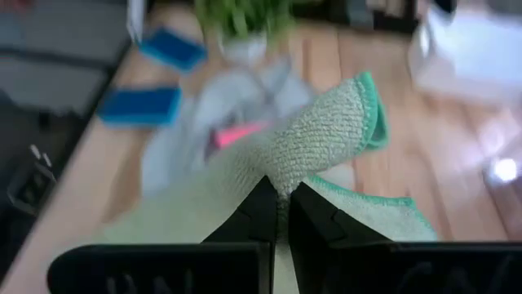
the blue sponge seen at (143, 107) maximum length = 11.4 centimeters
